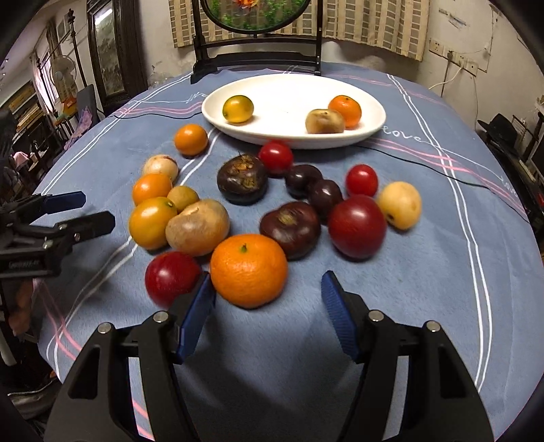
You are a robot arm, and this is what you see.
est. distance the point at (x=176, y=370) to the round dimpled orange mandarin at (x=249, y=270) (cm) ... 7.8
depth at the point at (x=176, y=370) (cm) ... 9.1
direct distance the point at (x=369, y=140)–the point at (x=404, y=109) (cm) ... 18.7
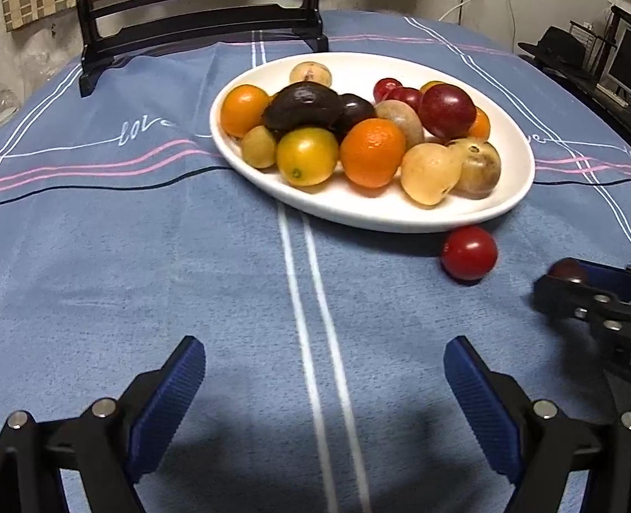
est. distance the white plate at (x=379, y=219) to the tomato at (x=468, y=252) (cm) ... 5.2
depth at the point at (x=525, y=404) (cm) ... 7.0
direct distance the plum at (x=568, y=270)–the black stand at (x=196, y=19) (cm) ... 52.7
